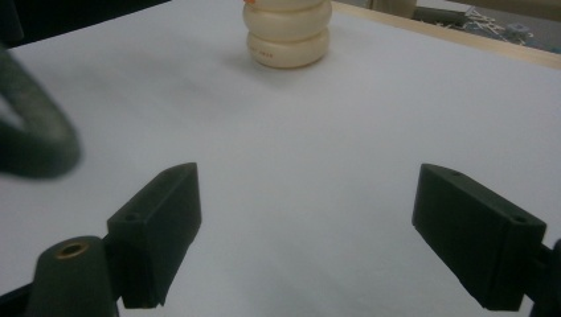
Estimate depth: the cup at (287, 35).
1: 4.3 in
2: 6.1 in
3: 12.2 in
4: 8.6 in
3
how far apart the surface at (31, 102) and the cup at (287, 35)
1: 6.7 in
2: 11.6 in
2
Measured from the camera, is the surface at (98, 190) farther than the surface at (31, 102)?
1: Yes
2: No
2
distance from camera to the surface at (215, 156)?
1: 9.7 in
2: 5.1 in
1
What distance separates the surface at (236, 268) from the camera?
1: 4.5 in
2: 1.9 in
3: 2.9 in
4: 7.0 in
4
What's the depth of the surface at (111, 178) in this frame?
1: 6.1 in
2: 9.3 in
2
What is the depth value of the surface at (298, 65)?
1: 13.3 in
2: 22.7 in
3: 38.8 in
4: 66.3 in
1
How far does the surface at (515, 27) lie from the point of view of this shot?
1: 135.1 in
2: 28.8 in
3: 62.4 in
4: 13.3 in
3
